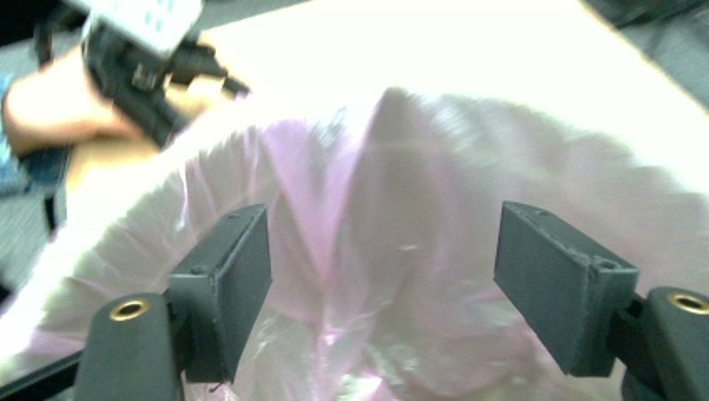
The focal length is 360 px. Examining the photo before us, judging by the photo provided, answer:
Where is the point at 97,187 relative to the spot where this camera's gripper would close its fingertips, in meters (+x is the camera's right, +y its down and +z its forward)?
(-0.235, -0.017, 0.207)

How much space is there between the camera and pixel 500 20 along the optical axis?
42.8 cm

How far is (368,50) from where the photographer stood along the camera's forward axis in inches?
15.85

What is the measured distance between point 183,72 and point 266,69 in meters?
0.100

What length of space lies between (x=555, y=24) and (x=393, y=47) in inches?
7.82

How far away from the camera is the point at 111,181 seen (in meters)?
0.323

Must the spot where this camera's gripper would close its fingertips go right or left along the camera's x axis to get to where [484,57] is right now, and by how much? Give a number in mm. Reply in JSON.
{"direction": "right", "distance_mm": 135}

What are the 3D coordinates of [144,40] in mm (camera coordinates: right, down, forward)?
(-141, -107, 243)

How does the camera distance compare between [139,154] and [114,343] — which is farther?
[139,154]

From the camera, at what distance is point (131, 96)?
269mm

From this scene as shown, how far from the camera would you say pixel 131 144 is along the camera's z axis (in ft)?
1.114

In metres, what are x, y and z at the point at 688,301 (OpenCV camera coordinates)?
(0.057, 0.017, 0.062)

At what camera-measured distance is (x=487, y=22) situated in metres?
0.426

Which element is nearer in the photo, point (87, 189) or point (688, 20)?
point (87, 189)

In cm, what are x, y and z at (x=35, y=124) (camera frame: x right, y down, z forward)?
(-28.0, -6.7, 31.8)

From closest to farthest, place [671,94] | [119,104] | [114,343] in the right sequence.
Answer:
[114,343], [119,104], [671,94]

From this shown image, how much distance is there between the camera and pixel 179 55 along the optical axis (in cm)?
30.2

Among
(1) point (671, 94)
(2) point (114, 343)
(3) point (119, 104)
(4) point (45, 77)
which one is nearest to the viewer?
(2) point (114, 343)

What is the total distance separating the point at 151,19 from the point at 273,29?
201mm

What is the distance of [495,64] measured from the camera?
0.396 meters

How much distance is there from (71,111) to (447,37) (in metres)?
0.382

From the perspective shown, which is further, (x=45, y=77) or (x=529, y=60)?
(x=529, y=60)

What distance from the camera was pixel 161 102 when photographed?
0.284 m

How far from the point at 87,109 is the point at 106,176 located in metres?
0.060

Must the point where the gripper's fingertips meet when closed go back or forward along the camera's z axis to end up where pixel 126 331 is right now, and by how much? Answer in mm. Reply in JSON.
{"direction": "back", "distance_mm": 56}

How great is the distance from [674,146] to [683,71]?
4.385ft

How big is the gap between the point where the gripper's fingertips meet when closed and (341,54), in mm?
335
